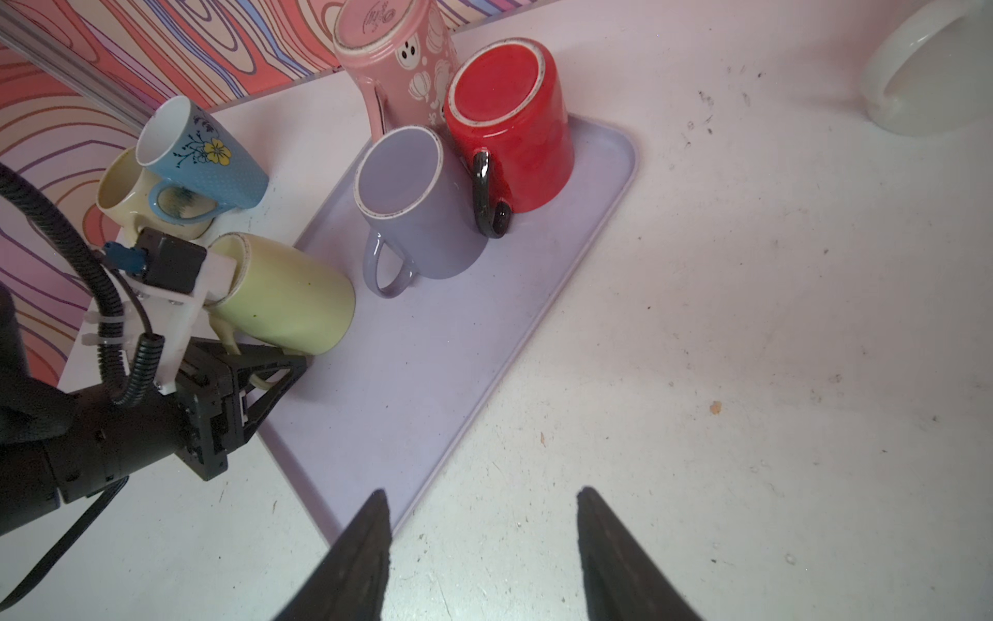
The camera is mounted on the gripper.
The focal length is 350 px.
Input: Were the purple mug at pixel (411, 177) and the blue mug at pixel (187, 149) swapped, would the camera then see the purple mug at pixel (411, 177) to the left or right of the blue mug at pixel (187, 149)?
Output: Left
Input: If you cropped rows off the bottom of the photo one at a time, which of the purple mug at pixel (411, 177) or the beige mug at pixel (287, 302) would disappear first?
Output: The beige mug
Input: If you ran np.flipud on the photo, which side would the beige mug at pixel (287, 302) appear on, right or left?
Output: Left
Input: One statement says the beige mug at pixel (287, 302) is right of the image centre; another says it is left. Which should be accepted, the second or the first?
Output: The second
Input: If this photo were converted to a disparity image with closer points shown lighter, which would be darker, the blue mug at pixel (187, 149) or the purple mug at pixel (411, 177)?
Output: The blue mug
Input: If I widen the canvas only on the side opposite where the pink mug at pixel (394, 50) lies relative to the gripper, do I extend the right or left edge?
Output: Right
